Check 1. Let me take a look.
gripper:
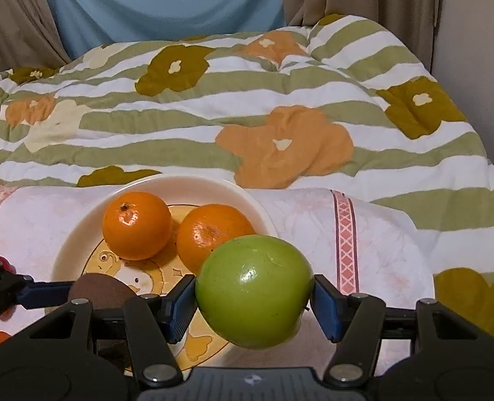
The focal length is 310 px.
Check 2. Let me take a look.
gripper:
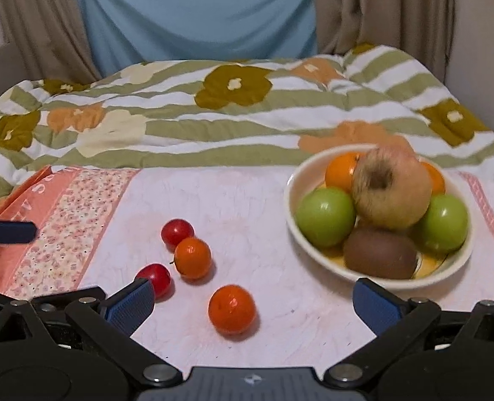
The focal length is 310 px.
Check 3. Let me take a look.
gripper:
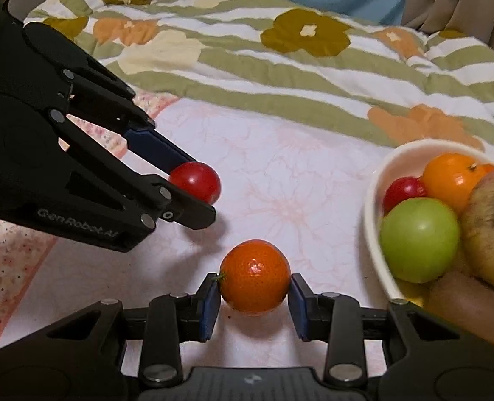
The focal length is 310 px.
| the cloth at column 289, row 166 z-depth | 258 mm |
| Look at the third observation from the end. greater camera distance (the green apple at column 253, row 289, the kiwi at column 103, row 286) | the kiwi |
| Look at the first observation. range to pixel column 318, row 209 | 287 mm |
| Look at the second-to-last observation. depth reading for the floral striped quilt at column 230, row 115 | 871 mm |
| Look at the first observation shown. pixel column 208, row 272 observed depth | 124 mm |
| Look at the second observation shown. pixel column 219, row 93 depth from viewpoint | 961 mm |
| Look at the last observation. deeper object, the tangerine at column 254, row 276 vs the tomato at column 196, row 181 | the tomato |
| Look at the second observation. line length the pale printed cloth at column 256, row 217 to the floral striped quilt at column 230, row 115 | 598 mm |
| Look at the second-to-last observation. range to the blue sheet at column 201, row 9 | 1297 mm |
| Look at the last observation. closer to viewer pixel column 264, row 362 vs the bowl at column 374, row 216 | pixel column 264, row 362 |
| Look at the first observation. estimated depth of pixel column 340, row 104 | 657 mm |
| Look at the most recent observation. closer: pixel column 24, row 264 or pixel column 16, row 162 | pixel column 16, row 162 |
